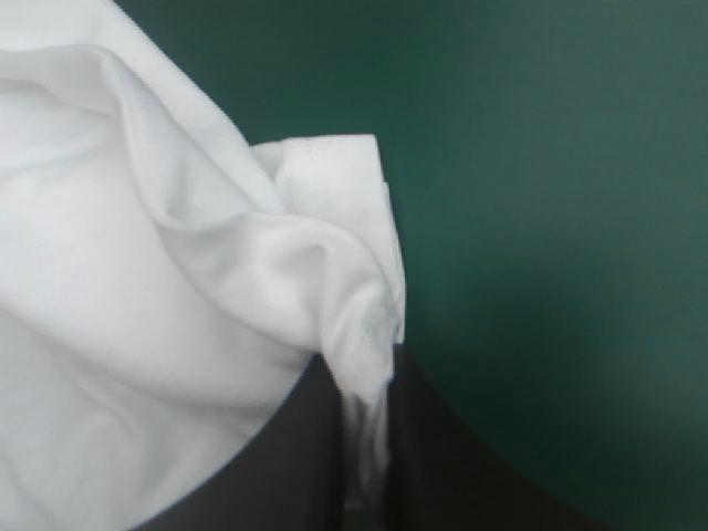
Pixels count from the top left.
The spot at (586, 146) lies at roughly 5.1 inches from the camera.
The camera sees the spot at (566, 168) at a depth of 5.1 inches.
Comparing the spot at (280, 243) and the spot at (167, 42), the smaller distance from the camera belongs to the spot at (280, 243).
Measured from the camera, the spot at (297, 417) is 3.4 inches away.
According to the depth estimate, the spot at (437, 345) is 5.3 inches from the camera.
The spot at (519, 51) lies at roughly 5.4 inches from the camera.
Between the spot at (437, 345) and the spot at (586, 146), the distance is 2.3 inches.
